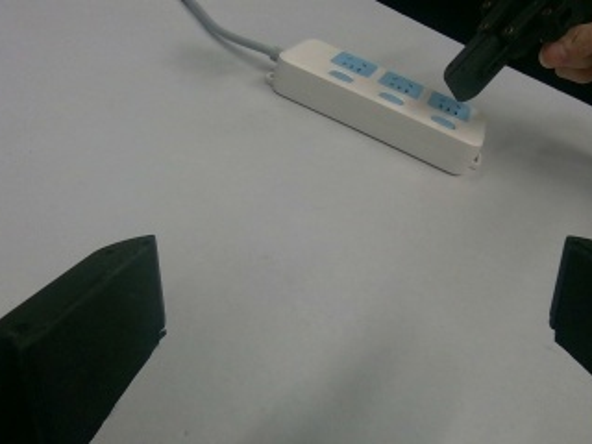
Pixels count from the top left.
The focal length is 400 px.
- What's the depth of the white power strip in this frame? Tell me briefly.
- 285 mm, roughly.
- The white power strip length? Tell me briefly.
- Looks like 162 mm.
